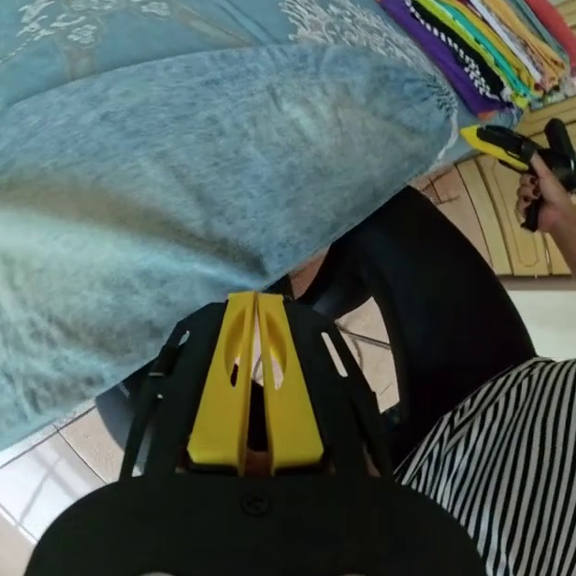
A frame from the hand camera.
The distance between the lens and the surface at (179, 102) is 26.6cm.
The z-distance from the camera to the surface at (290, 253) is 31.7cm.
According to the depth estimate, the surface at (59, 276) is 20.8cm from the camera.
